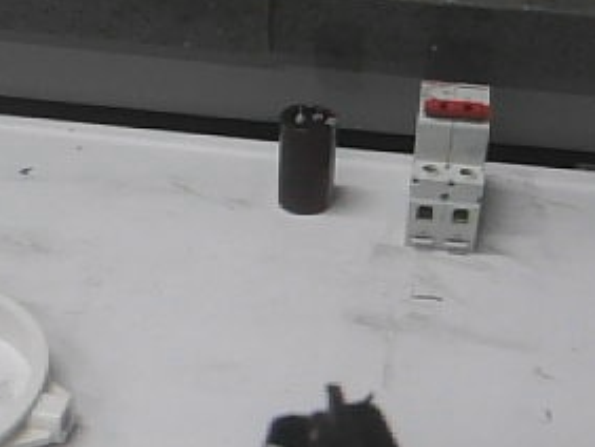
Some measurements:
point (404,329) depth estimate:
18.6in
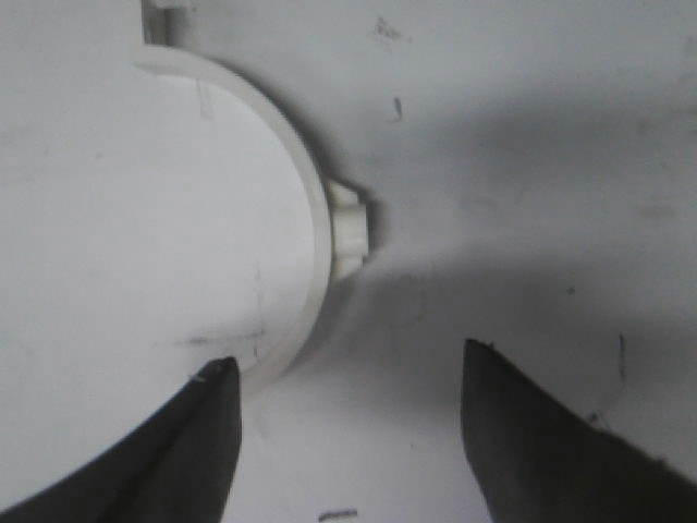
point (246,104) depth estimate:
7.2in
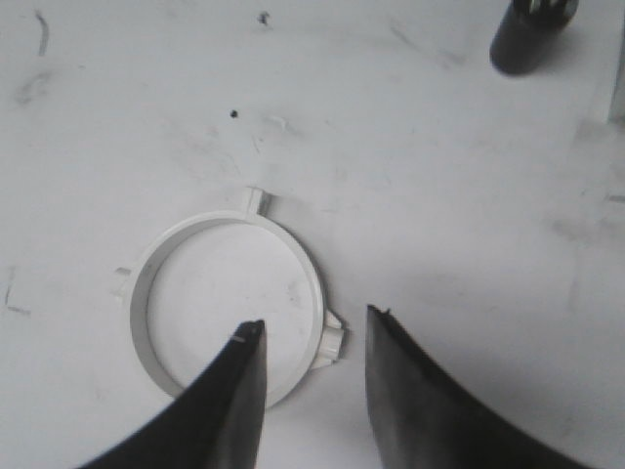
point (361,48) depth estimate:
12.1in
